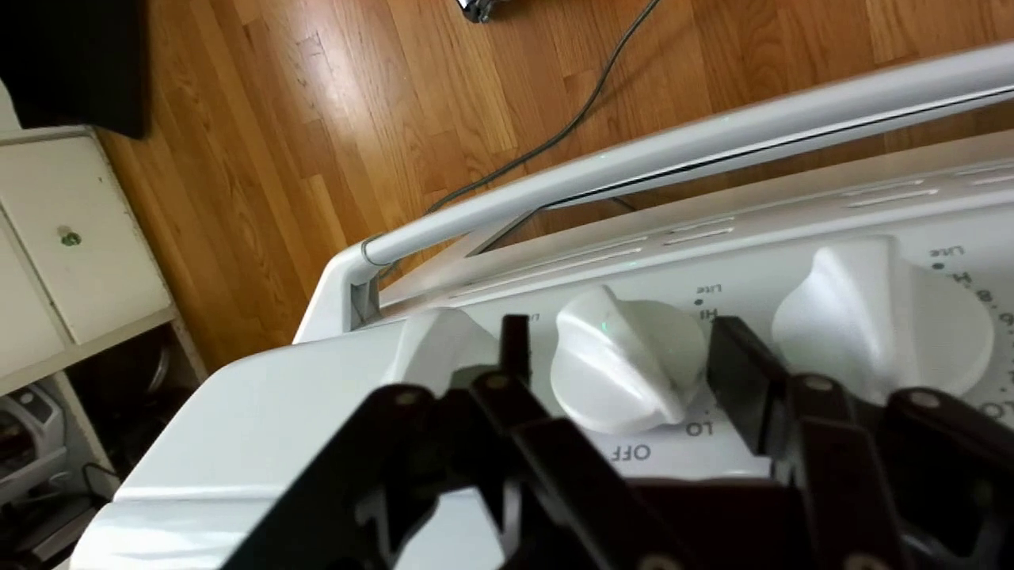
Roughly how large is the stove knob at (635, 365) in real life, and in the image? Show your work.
Real size: about 4.6 cm
Endpoints: (556, 351), (699, 377)
Apparent size = sqrt((699 - 556)^2 + (377 - 351)^2) = 145 px
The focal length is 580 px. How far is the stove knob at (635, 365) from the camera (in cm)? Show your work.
Distance from the camera = focal length * real size / apparent size = 580 * 4.6 / 145 = 18.4 cm
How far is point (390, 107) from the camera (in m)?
1.195
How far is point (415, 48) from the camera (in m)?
1.131
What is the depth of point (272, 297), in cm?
150.3
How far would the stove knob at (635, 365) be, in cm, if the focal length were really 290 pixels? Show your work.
Distance from the camera = focal length * real size / apparent size = 290 * 4.6 / 145 = 9.2 cm
